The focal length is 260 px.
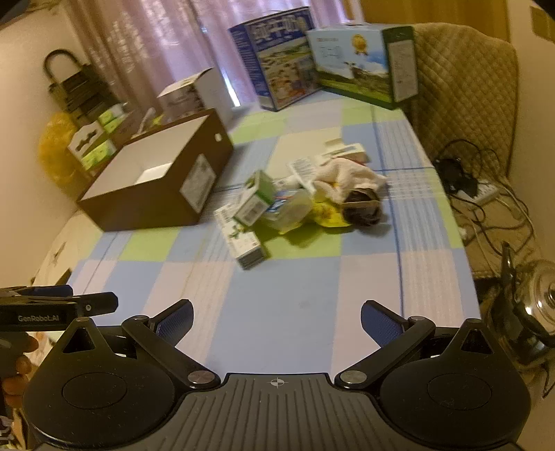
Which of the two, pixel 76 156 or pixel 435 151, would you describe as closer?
pixel 435 151

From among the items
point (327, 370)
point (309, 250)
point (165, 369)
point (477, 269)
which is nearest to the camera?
point (165, 369)

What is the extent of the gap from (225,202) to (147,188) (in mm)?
142

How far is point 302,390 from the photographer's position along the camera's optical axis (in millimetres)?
52

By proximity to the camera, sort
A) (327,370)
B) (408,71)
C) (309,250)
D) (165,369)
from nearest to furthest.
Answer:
(165,369) → (327,370) → (309,250) → (408,71)

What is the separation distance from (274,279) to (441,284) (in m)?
0.20

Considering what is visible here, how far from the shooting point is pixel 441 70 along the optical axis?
1.567 ft

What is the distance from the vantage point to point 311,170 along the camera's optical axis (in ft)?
1.41

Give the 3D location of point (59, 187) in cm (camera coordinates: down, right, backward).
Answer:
(-34.3, -148.8, -125.7)

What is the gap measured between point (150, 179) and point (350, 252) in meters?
0.56

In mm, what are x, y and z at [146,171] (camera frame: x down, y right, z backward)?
(-195, -385, -664)

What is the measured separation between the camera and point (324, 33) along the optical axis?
1.573 feet

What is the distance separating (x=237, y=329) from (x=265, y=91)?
23.01 inches

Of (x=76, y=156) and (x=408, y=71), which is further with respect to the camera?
(x=76, y=156)

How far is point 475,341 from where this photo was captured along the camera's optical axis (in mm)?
64

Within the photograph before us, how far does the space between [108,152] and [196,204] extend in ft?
3.25

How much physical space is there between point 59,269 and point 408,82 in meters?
1.66

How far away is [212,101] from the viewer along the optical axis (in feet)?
1.96

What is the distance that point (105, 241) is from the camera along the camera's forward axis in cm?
51.6

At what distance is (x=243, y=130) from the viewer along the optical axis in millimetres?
622

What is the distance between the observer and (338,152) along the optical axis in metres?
0.41

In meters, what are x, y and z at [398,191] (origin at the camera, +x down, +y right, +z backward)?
(-0.069, 0.176, -0.348)

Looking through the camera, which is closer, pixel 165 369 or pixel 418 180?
pixel 165 369
